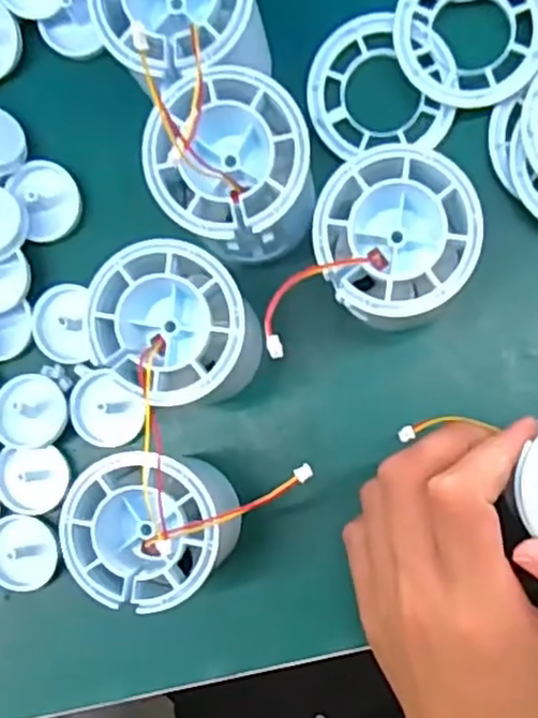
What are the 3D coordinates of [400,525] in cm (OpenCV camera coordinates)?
(4.6, 5.8, 24.5)

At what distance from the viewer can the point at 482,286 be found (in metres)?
0.301

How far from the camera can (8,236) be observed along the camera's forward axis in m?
0.315

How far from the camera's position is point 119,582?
254 millimetres

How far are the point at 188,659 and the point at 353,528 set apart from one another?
92 millimetres

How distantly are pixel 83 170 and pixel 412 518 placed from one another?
0.198 meters

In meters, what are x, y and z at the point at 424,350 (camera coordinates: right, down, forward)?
(0.065, -0.002, 0.303)

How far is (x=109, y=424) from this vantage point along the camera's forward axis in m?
0.313

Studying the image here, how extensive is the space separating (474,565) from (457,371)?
0.103 metres

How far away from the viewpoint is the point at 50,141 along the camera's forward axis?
330 mm

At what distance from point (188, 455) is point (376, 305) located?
0.103 metres

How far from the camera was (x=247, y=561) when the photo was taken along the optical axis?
0.992ft

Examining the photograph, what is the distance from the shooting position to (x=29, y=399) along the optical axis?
31.2 cm

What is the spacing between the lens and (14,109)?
331 mm

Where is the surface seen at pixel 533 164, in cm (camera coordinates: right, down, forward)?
(10.0, -7.1, 28.3)

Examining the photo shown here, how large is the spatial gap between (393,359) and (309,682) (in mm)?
275

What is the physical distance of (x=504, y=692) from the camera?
0.728 ft
